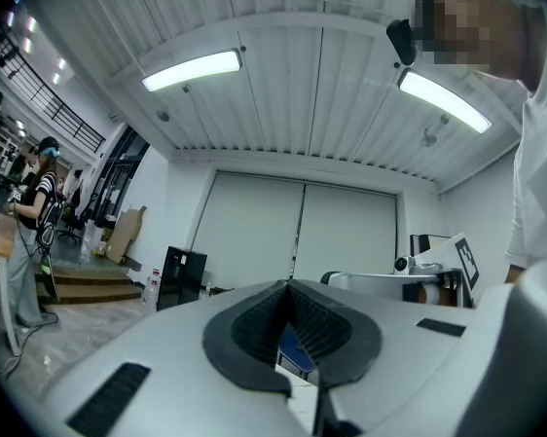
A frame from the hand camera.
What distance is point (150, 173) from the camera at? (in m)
Around 3.00 meters.
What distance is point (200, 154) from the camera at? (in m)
Around 2.78 meters.
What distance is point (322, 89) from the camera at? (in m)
Around 1.21 meters.
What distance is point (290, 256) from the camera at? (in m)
Around 2.37 meters.
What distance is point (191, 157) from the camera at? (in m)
Around 2.82 meters.
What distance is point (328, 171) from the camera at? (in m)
Around 2.34 meters.
